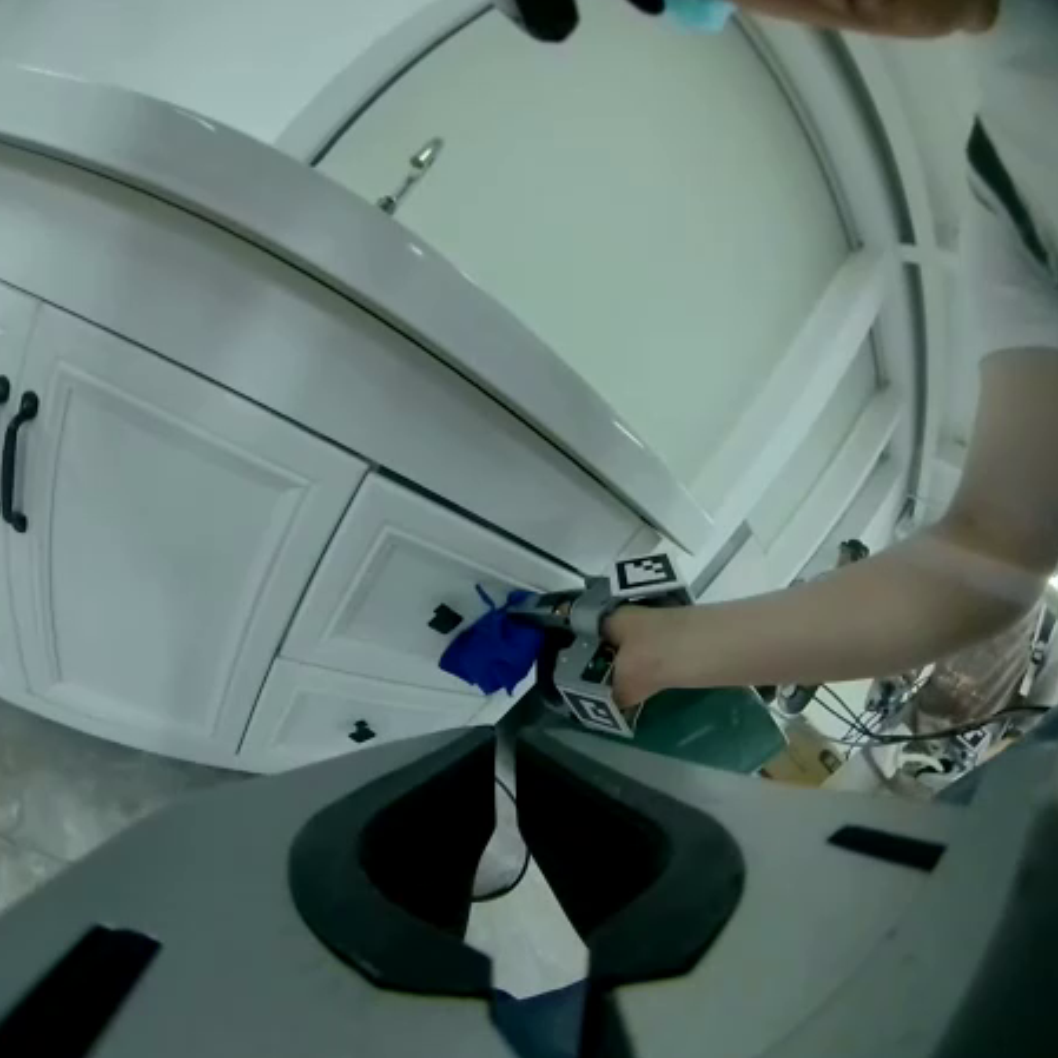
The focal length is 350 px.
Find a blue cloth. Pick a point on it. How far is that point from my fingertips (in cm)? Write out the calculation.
Where the fingertips would meet: at (527, 724), depth ≈ 11.0 cm
Blue cloth: at (493, 653), depth ≈ 35.2 cm
Ahead = object depth - fingertip depth = 35.2 - 11.0 = 24.2 cm
Right of the fingertips ≈ -1.7 cm
Down from the fingertips ≈ 4.1 cm
Total distance = √(ahead² + right² + down²) = √(24.2² + (-1.7)² + 4.1²) = 24.6 cm
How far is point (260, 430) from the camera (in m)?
0.218
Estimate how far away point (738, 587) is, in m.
1.865
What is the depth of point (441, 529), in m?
0.317
